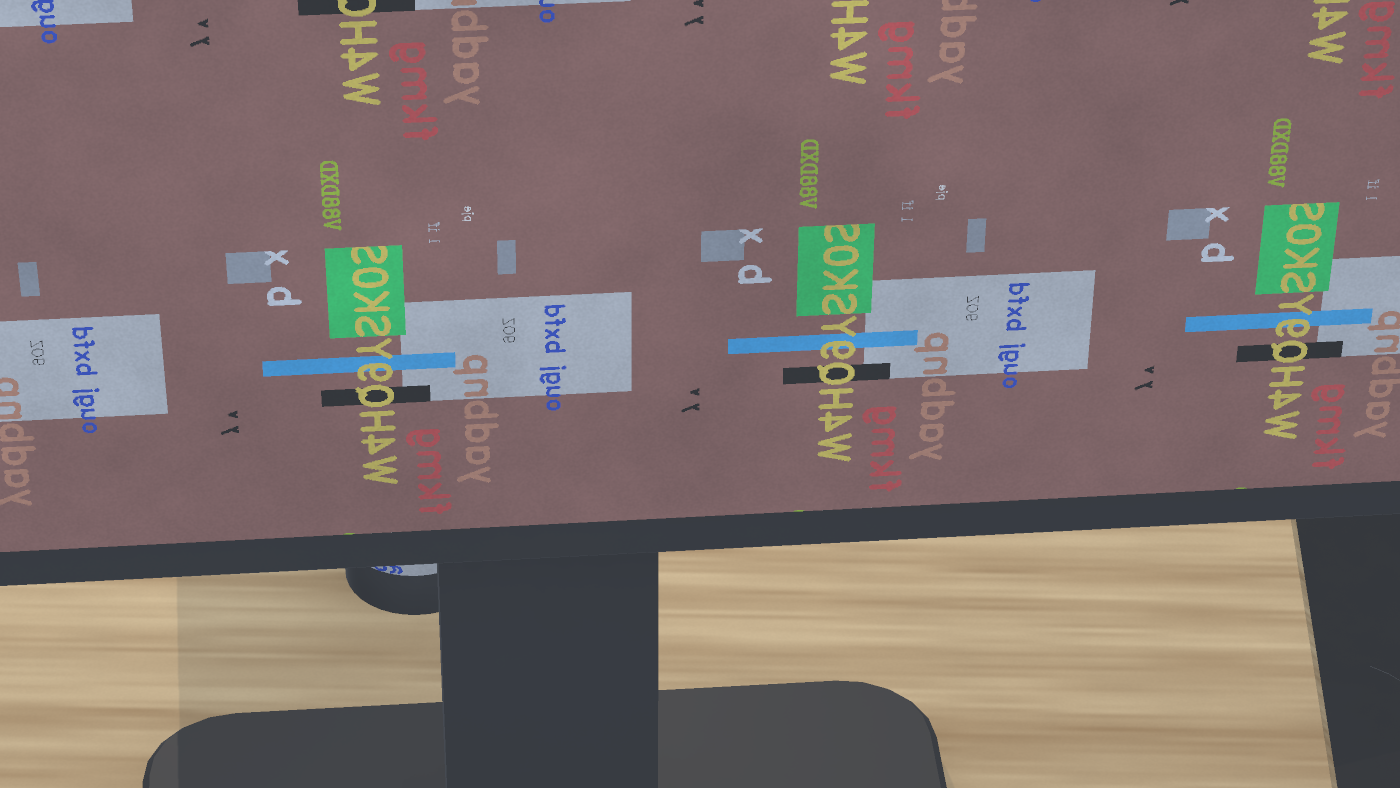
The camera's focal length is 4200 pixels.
What is the distance between the camera and point x=354, y=384? Say it as you would aloud.
=> Ninety-nine centimetres
Does the gap between the lens and point x=211, y=602 exceed 280 centimetres? (yes/no)
=> No
Figure out the depth difference between point x=1170, y=736 and the closer point x=1019, y=455
Say it as you would aloud.
=> Sixteen centimetres
Point x=242, y=600 is how far from the camera? Say it as you would aloud.
=> One hundred twenty-three centimetres
What's the range from the camera to point x=1001, y=23? Say it as you would aloud.
=> Ninety-five centimetres
what depth is point x=420, y=717 at
Say it as you would aloud.
=> One hundred seventeen centimetres
Could you tell me how far apart point x=1019, y=455 and point x=1170, y=736 really are? Say it as you would aloud.
=> Eighteen centimetres
